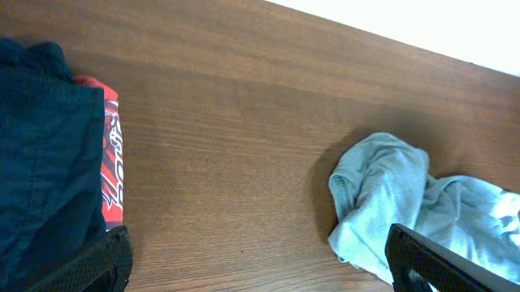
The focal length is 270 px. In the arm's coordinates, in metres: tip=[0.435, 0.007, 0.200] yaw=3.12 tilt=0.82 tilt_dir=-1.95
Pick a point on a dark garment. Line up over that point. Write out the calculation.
Dark garment: at (51, 109)
Spot straight below the gripper: (190, 230)
Offset right in the image ≈ -0.125 m
Offset up in the image ≈ 0.093 m
Image right, in the arm's axes = (cos(yaw), sin(yaw)) = (cos(3.12), sin(3.12)) = (-1.000, 0.022)
Image up, in the arm's axes = (-sin(yaw), cos(yaw)) = (-0.022, -1.000)
Move = offset right · image right + offset up · image up = -0.125 · (-1.000, 0.022) + 0.093 · (-0.022, -1.000) = (0.123, -0.096) m
New position = tip + move = (0.435, 0.007) + (0.123, -0.096) = (0.558, -0.089) m
Length of the move = √(0.123² + (-0.096)²) = 0.156 m
Lined up to begin with (within 0.02 m)? 0.156 ≥ 0.02, so no
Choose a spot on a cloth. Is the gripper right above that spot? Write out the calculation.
Cloth: at (457, 209)
Spot straight below the gripper: (190, 230)
Offset right in the image ≈ 0.379 m
Offset up in the image ≈ 0.030 m
Image right, in the arm's axes = (cos(yaw), sin(yaw)) = (cos(3.12), sin(3.12)) = (-1.000, 0.022)
Image up, in the arm's axes = (-sin(yaw), cos(yaw)) = (-0.022, -1.000)
Move = offset right · image right + offset up · image up = 0.379 · (-1.000, 0.022) + 0.030 · (-0.022, -1.000) = (-0.380, -0.022) m
New position = tip + move = (0.435, 0.007) + (-0.380, -0.022) = (0.055, -0.015) m
Length of the move = √((-0.380)² + (-0.022)²) = 0.381 m
Lined up (within 0.02 m)? 0.381 ≥ 0.02, so no
